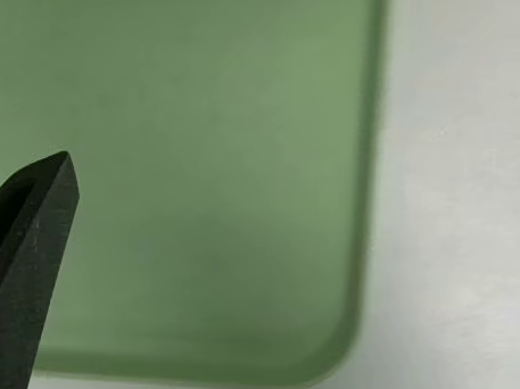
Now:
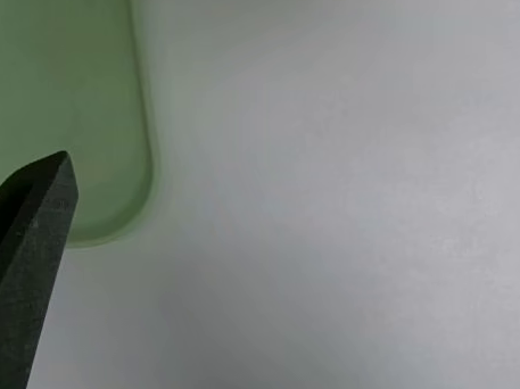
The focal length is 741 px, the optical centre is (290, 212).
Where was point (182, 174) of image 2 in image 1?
[375, 331]
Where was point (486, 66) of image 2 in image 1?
out of view
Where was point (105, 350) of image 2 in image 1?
out of view
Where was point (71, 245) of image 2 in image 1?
[249, 383]
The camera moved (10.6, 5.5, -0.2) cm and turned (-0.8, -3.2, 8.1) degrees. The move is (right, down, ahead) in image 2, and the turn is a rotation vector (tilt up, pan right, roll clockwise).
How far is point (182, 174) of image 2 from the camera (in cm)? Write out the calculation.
Same point in image 1: (375, 331)
Lens distortion: small
With the camera's turn undone = (375, 331) rotated by (0.8, 3.2, -8.1) degrees = (432, 305)
Disparity in x = 432 − 182 = 250 px
Pixels from centre = 432 − 290 = 142 px
Depth = (focal length × move right − pixels from centre × move ahead) / disparity = (741 × 10.6 − 142 × (-0.2)) / 250 = (7854.6 − (-28.4)) / 250 = 7883 / 250 = 31.5 cm
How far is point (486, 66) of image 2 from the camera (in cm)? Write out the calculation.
Same point in image 1: out of view, so can't triangulate
Depth ≈ 29.9 cm
